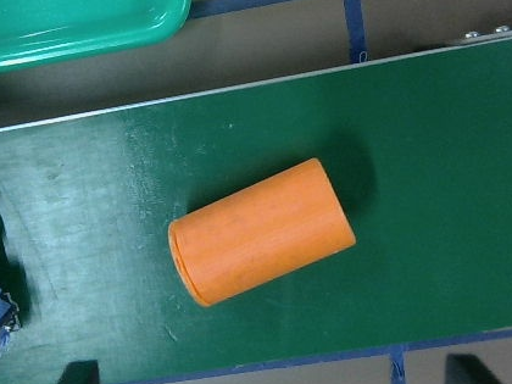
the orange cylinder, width 44 mm wide.
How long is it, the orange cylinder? Best guess, 81 mm.
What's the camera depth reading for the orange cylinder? Somewhere near 266 mm.
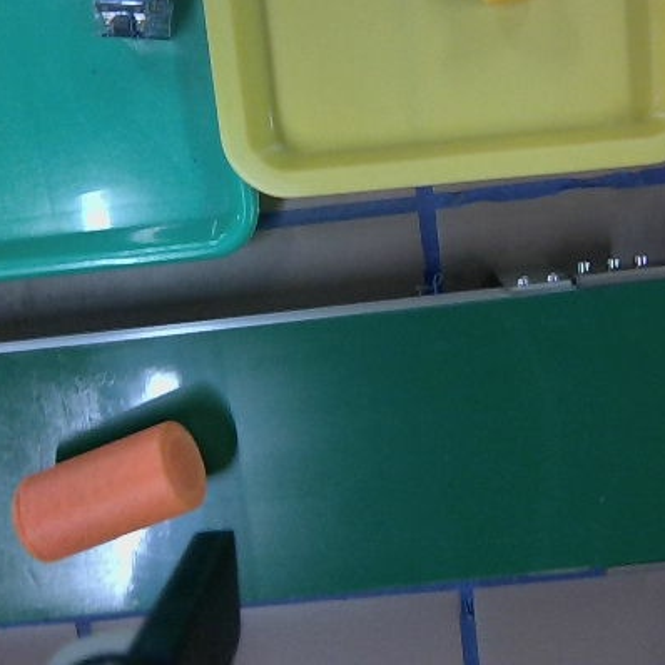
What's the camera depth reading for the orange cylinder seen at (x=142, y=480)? Somewhere near 382 mm.
